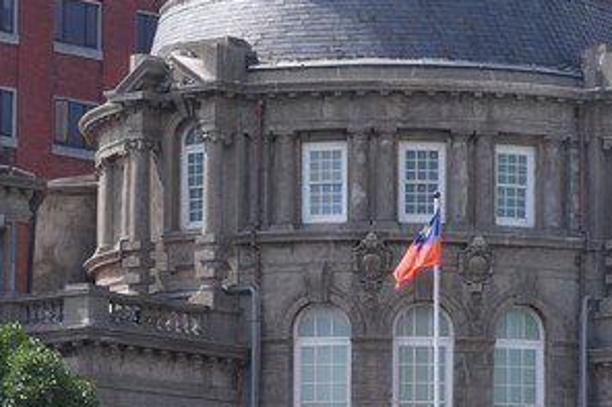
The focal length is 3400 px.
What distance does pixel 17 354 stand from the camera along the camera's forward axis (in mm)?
74551

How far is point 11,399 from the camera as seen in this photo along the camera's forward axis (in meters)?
73.4

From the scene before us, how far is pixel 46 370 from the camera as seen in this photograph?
245ft

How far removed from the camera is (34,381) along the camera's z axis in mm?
73988
